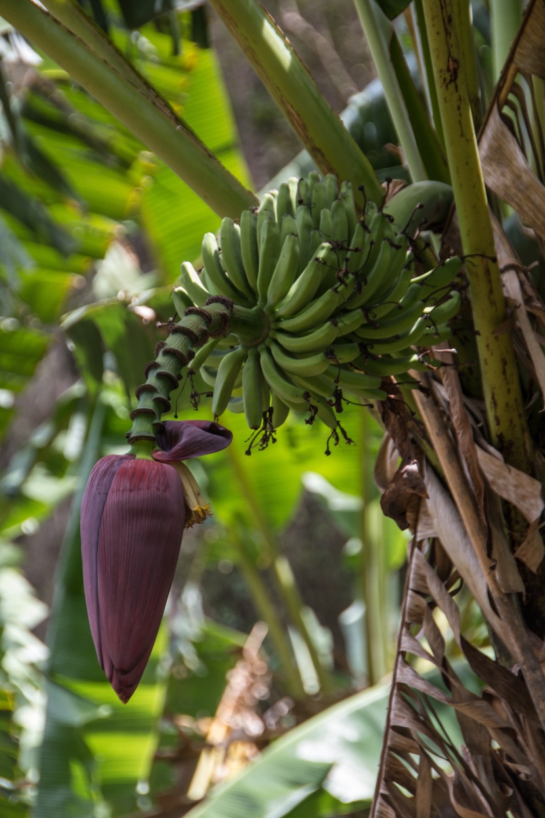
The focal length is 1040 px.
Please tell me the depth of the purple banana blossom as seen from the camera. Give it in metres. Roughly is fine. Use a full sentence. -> The z-distance from the camera to the purple banana blossom is 1.2 m.
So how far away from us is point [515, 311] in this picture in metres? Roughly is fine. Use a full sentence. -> Looking through the camera, point [515, 311] is about 1.6 m away.
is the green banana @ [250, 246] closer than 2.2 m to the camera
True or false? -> true
